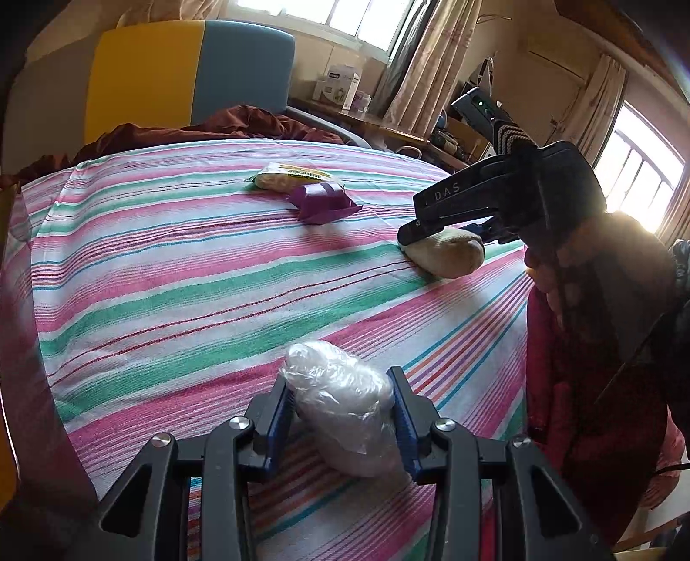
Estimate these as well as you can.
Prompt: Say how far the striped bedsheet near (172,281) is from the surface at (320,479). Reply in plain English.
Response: That's roughly 13.3 cm.

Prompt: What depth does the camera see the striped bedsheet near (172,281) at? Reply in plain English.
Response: Estimated at 13.6 cm.

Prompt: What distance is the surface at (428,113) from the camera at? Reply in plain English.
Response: The camera is 144.9 cm from the surface at (428,113).

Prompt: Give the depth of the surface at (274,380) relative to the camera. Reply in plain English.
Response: 11.5 cm or so.

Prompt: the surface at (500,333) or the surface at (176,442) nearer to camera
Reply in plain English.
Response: The nearer one is the surface at (176,442).

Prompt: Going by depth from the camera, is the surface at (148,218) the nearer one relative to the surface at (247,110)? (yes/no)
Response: yes

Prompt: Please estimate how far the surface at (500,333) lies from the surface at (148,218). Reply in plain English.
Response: They're about 31.5 cm apart.

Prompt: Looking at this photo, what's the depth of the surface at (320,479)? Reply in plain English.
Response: 8.6 cm from the camera.

